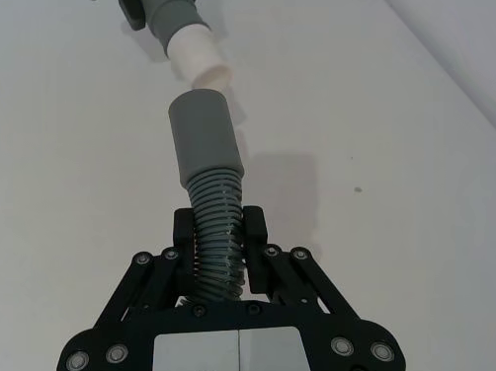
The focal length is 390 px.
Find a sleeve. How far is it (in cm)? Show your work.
Position in the image: (203, 136)
Endpoints: (174, 143), (232, 129)
Apparent size = sqrt((232 - 174)^2 + (143 - 129)^2) = 60 px
True size: about 2.7 cm
Distance = focal length * true size / apparent size = 390 * 2.7 / 60 = 17.6 cm
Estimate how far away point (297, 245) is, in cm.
26.2
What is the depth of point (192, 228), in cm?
16.0
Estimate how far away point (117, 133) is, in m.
0.302
